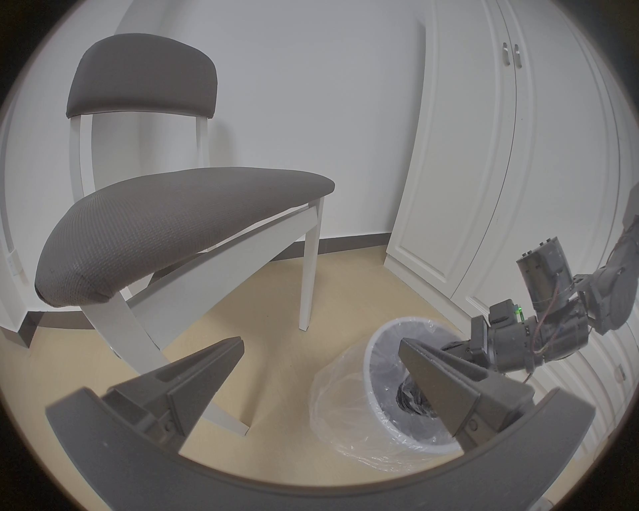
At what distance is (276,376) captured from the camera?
1.247 feet

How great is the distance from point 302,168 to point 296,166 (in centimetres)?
2.5

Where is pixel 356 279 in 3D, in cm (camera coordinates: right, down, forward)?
(17.6, 10.9, 79.0)

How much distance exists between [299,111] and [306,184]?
0.582 meters

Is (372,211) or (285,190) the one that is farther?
(372,211)

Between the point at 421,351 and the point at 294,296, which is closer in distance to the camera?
the point at 421,351

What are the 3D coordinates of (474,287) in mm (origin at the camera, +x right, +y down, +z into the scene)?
(562, 116, 487)

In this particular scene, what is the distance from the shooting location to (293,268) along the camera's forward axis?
0.803 meters

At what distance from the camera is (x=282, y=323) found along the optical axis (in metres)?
0.530

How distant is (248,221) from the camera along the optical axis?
11.7 centimetres

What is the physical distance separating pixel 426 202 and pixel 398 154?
0.415 meters

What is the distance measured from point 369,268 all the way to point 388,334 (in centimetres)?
63.3

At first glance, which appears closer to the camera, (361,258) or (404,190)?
(404,190)

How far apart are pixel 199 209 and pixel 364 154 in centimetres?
87.6

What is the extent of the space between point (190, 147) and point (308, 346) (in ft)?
2.519

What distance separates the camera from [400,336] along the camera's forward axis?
287mm

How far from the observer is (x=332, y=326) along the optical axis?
21.51 inches

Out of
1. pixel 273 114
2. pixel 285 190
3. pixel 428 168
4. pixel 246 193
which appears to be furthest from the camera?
pixel 428 168

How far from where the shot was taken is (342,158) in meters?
0.726

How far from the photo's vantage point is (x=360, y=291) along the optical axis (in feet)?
2.359

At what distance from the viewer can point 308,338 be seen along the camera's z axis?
0.496m

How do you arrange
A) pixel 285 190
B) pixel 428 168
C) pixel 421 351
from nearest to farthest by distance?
pixel 421 351, pixel 285 190, pixel 428 168

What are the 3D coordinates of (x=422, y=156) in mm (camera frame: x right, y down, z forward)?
(434, -420, 595)
